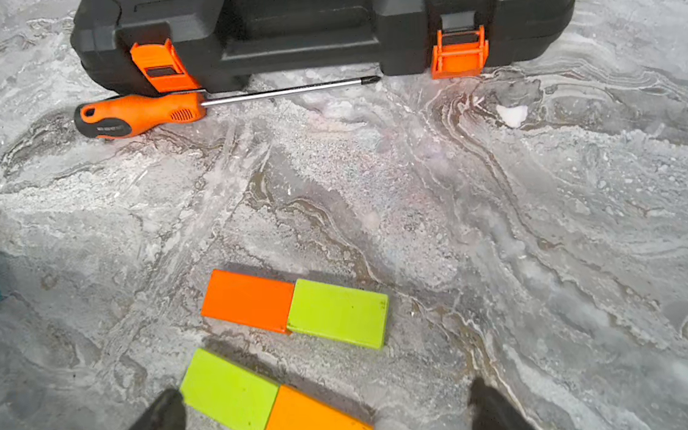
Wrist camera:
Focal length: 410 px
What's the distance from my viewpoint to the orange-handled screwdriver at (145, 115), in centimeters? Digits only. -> 32.8
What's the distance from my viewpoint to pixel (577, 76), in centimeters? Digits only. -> 30.5
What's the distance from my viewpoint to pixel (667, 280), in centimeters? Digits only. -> 25.2
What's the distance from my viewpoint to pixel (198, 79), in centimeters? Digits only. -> 31.9
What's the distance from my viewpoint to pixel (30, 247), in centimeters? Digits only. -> 32.8
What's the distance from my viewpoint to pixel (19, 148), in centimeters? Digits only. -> 36.7
